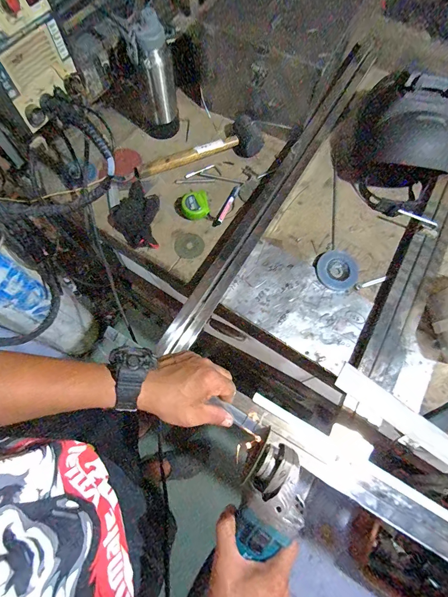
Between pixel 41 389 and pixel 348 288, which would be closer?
pixel 41 389

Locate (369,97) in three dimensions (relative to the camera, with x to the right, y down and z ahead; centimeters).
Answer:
(38.1, -52.8, 79.6)

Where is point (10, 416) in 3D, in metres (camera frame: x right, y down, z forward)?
(-0.219, 0.121, 0.311)

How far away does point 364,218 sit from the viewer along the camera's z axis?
76.9 cm

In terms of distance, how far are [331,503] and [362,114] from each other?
4.453 feet

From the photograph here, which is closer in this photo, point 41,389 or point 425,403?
point 41,389

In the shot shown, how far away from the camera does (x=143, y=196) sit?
0.764 metres

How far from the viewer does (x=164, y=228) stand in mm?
730

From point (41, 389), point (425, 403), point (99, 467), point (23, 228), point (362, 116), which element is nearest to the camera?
point (41, 389)

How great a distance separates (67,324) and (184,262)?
65.6 centimetres

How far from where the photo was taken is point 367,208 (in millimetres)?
777

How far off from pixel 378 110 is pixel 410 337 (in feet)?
1.831

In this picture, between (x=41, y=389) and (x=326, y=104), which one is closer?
(x=41, y=389)

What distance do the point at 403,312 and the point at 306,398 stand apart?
0.389m

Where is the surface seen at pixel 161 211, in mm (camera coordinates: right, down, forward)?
(-153, -212, 743)

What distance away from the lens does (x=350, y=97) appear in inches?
34.74

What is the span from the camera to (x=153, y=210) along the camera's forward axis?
0.748 metres

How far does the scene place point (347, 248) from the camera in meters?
0.731

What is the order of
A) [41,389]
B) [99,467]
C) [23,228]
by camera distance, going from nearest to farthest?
1. [41,389]
2. [99,467]
3. [23,228]

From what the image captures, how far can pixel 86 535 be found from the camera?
0.296 m

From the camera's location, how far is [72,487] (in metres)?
0.328

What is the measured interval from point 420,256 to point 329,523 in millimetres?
1089

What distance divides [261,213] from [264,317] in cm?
25.1
